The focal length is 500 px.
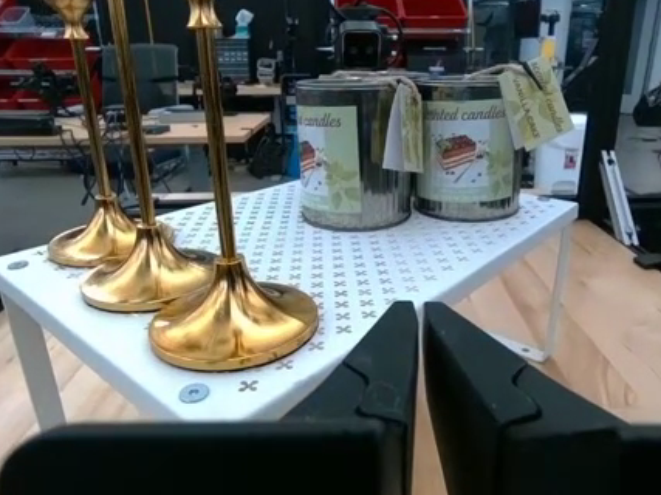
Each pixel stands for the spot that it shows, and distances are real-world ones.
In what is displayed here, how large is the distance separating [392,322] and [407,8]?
15.895 feet

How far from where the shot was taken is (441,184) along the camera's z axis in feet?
1.070

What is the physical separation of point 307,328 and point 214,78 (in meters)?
0.097

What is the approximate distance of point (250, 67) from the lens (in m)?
4.820

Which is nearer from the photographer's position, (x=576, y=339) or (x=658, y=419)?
(x=658, y=419)

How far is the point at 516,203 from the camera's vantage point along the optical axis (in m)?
0.338

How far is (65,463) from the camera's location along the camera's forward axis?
1.45 inches

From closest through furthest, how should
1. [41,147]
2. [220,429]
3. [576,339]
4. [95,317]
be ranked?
[220,429] → [95,317] → [576,339] → [41,147]

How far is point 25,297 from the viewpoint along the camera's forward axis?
249mm

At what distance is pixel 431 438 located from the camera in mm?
333

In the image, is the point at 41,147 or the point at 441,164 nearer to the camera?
the point at 441,164

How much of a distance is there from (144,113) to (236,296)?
3.049 meters

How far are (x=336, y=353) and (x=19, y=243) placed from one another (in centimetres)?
350.7

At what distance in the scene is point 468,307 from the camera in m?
0.502

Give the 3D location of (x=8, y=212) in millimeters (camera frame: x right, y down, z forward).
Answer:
(-2273, -249, 3745)

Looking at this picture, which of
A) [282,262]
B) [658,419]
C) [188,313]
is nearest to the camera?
[188,313]

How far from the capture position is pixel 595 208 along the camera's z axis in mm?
737

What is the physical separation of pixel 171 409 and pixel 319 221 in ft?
0.604

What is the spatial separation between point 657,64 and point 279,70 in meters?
3.382

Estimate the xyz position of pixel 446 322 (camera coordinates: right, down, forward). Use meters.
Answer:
(0.022, 0.014, 0.091)

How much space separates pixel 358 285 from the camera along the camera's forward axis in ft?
0.799

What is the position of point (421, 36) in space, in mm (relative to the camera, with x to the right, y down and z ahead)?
(817, -1884, 4381)

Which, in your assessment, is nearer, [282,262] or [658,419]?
[282,262]
